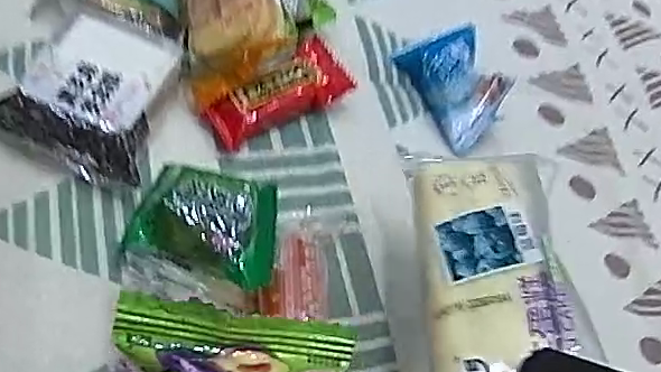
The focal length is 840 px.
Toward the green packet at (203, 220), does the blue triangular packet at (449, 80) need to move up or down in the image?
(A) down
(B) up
A
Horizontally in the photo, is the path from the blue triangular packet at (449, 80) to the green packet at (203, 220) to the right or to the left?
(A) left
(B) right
A
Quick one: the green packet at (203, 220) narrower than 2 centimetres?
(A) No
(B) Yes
A
